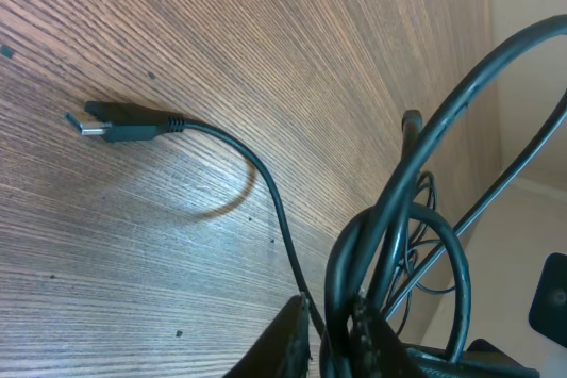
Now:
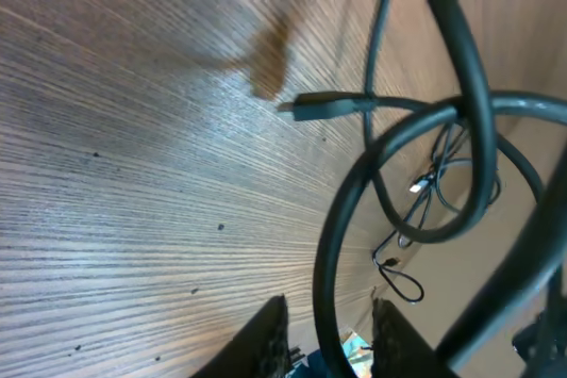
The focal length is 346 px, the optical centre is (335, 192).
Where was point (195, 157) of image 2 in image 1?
[145, 269]
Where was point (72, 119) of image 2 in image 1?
[33, 250]
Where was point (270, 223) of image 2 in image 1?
[232, 326]
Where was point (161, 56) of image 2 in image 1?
[108, 194]
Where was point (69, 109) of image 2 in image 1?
[31, 242]
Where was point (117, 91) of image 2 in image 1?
[72, 223]
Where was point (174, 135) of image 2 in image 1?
[124, 253]
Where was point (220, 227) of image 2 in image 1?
[179, 334]
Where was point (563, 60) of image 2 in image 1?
[507, 141]
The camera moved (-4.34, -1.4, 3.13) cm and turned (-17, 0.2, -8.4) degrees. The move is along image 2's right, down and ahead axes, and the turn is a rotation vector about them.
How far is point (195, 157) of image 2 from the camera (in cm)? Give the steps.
In image 1: (145, 269)
Lens distortion: small
Without the rotation = (145, 269) rotated by (17, -0.2, 8.4) degrees = (144, 137)
Shift in x = 144 - 195 = -51 px
Pixels from centre = 144 - 335 = -191 px
Depth = (focal length * move right - pixels from centre * move ahead) / shift = (346 * (-4.34) - (-191) * 3.13) / (-51) = (-1501.64 - (-597.83)) / (-51) = -903.81 / (-51) = 17.7 cm
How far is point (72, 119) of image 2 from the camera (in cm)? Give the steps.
In image 1: (33, 250)
Lens distortion: small
Without the rotation = (33, 250) rotated by (17, -0.2, 8.4) degrees = (29, 101)
Shift in x = 29 - 72 = -43 px
Pixels from centre = 29 - 335 = -306 px
Depth = (focal length * move right - pixels from centre * move ahead) / shift = (346 * (-4.34) - (-306) * 3.13) / (-43) = (-1501.64 - (-957.78)) / (-43) = -543.86 / (-43) = 12.6 cm
